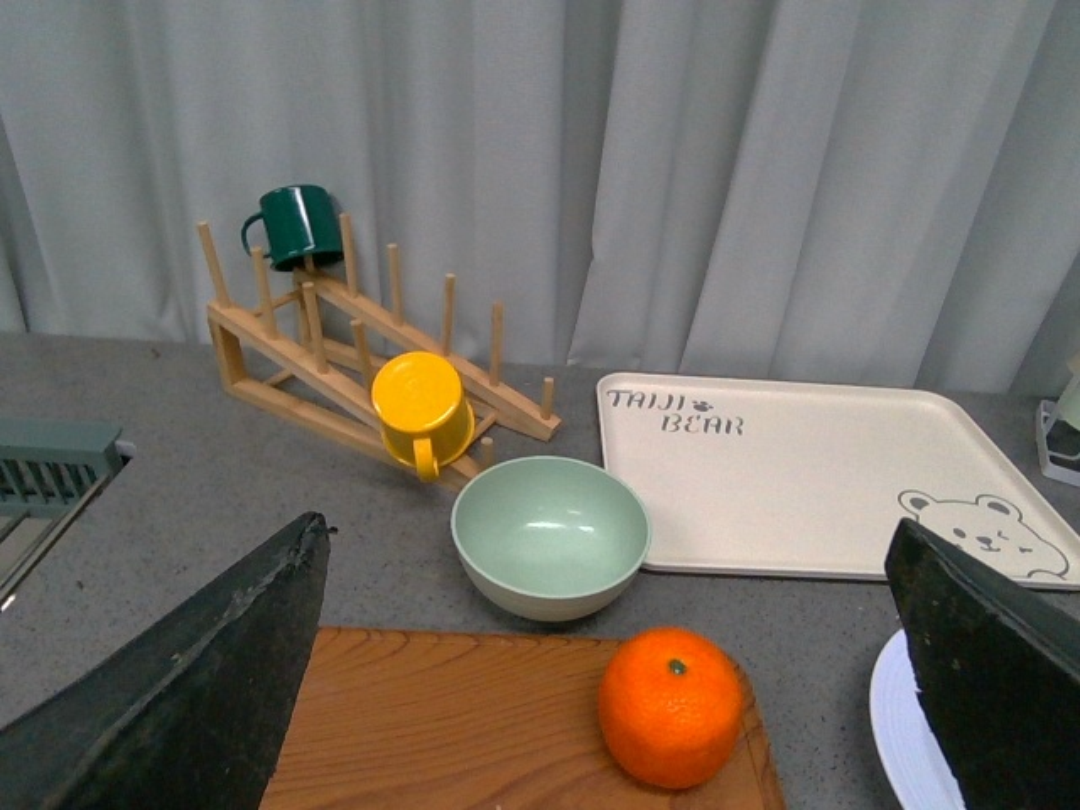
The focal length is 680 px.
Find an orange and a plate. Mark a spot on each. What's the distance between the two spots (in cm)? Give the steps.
Orange: pixel (669, 684), depth ~ 33.3 cm
Plate: pixel (920, 777), depth ~ 35.0 cm
Difference in the image plane ~ 14.7 cm
Depth difference = 35.0 - 33.3 = 1.7 cm
Straight-line distance = sqrt(difference in the image plane**2 + depth difference**2) = sqrt(14.7**2 + 1.7**2) = 14.8 cm
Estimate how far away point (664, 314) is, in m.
0.726
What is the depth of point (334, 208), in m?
0.666
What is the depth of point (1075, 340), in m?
0.738
